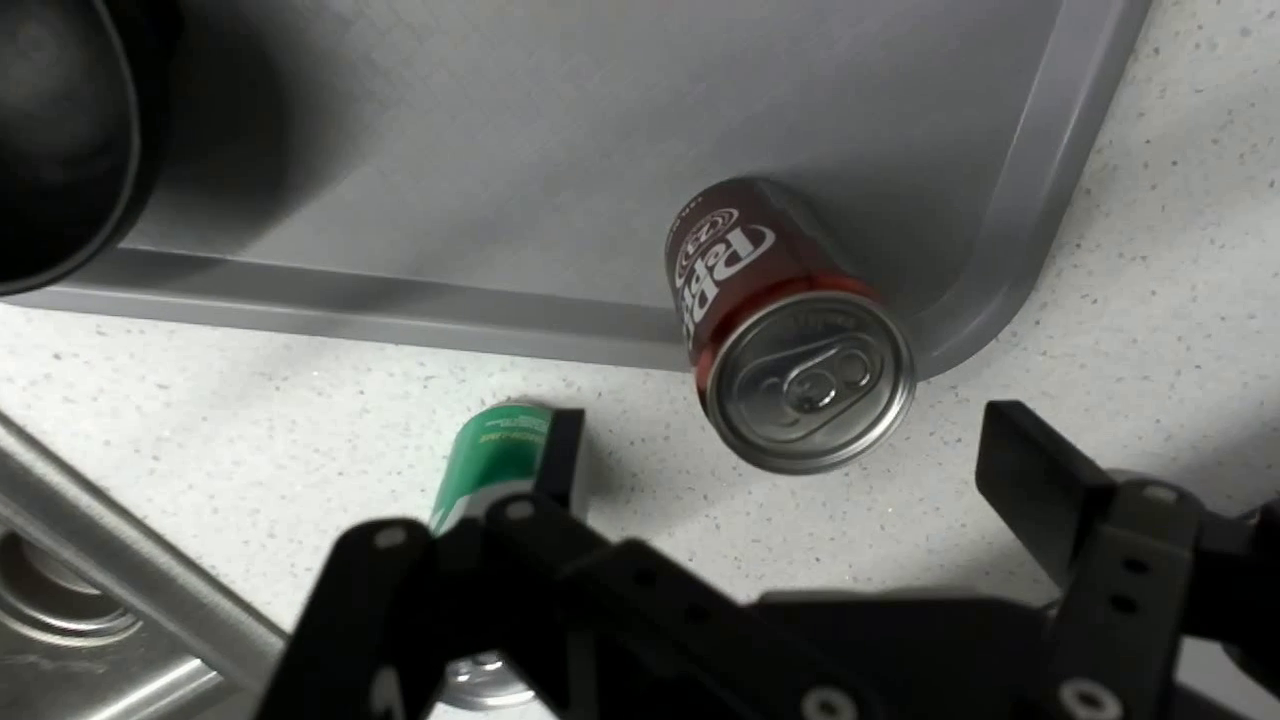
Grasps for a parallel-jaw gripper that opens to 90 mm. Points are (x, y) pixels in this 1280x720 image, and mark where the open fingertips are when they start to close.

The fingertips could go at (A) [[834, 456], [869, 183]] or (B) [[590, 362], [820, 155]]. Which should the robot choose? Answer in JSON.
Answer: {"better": "A", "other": "slips"}

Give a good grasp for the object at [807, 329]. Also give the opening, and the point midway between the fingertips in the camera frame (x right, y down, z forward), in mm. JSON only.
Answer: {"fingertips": [[665, 392], [906, 269]], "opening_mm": 77, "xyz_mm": [39, -5, 212]}

